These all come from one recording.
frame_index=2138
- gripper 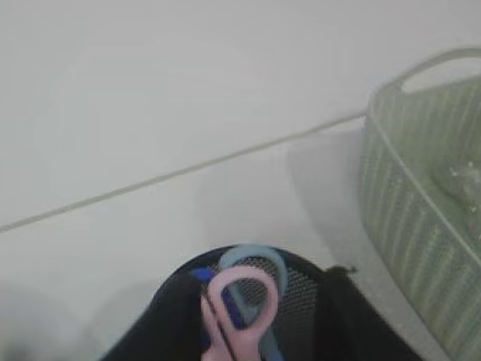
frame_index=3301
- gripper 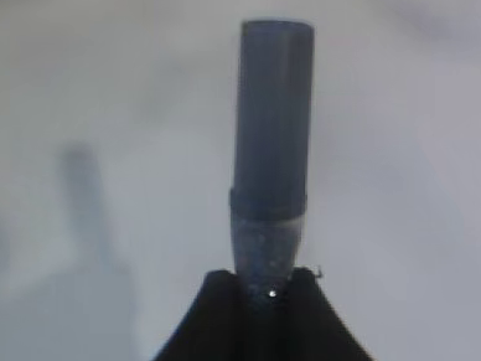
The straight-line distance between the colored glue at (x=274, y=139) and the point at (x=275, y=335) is 3.5 centimeters.
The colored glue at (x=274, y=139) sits 10.1 centimeters from the camera.
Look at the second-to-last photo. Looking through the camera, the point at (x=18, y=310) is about 33.5 centimeters away.
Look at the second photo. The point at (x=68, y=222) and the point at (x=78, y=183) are 1.6 centimeters apart.
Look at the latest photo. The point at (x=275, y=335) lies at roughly 11.0 centimeters from the camera.
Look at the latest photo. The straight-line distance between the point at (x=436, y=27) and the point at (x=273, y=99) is 21.1 centimeters.
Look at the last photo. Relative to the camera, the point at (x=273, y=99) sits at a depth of 9.9 centimeters.
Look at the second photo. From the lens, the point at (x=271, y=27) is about 9.6 centimeters away.
